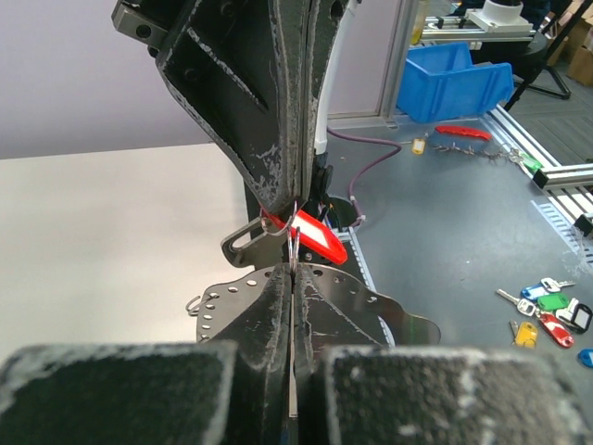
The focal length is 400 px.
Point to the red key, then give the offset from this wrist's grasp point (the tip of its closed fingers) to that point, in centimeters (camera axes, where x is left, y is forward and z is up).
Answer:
(317,238), offset (-0.9, 0.9, 1.2)

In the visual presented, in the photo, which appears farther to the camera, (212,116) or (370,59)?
(370,59)

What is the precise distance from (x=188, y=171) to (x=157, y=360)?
2.426 feet

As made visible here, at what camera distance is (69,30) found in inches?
26.63

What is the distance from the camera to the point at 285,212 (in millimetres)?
147

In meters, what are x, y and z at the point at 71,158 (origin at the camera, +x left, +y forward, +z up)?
(0.429, 0.757, 0.123)

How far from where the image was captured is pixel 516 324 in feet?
1.726

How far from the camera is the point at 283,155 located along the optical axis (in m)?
0.139

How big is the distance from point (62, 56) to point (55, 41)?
2.6cm

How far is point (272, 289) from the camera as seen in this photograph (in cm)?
11.5

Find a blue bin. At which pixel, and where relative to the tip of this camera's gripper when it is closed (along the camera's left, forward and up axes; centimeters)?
(450, 82), offset (-31.6, 66.1, 30.5)

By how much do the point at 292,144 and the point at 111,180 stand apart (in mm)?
665

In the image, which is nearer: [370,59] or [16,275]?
[16,275]

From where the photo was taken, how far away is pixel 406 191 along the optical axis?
2.330 feet

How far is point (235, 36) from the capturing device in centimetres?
15.7

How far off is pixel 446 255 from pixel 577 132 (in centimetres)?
247.3

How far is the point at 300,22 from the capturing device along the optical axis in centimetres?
14.0

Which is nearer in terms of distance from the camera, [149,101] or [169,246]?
[169,246]

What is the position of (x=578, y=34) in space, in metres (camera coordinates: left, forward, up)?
(-2.152, 3.009, 1.432)
